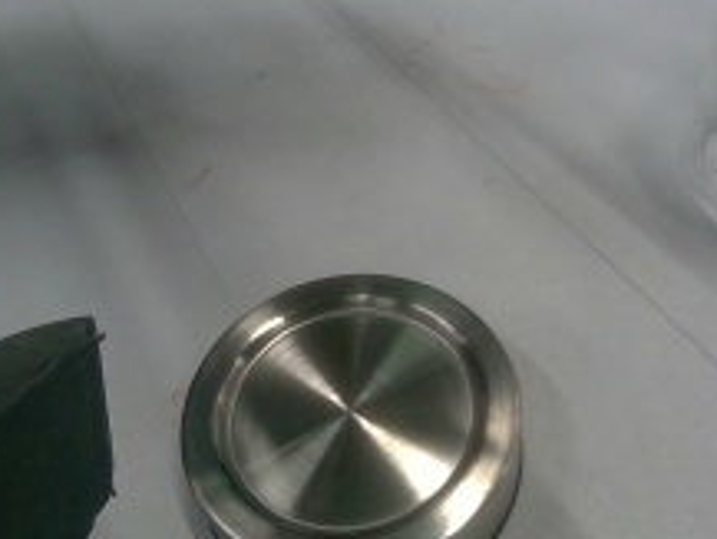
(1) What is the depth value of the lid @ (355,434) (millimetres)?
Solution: Estimated at 145 mm.
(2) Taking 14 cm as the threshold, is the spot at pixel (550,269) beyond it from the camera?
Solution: yes
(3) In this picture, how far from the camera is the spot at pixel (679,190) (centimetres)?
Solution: 20.3 cm from the camera.
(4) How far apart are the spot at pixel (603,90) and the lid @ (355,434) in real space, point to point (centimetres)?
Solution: I'd say 15.4 cm.
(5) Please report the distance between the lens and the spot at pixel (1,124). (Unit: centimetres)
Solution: About 26.7 cm from the camera.
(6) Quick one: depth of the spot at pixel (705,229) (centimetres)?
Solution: Roughly 19.1 cm.
